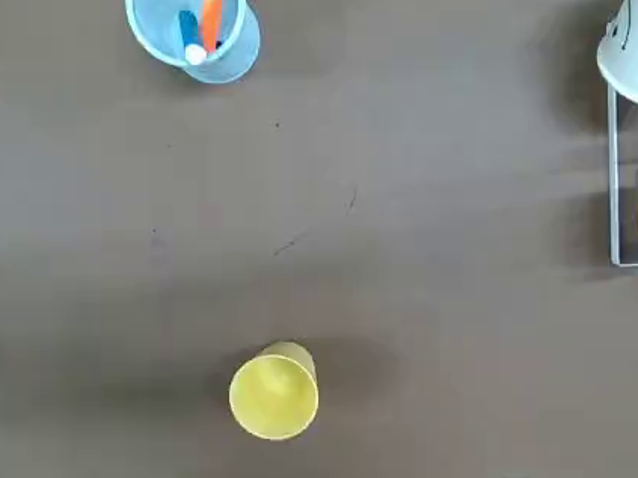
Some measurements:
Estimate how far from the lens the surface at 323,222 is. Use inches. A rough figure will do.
22
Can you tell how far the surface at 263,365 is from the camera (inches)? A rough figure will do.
22
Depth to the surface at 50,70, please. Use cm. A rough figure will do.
57
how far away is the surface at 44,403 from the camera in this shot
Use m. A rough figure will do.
0.60
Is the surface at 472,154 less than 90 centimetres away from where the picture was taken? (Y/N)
Y
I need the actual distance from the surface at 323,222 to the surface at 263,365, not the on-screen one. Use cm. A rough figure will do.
15
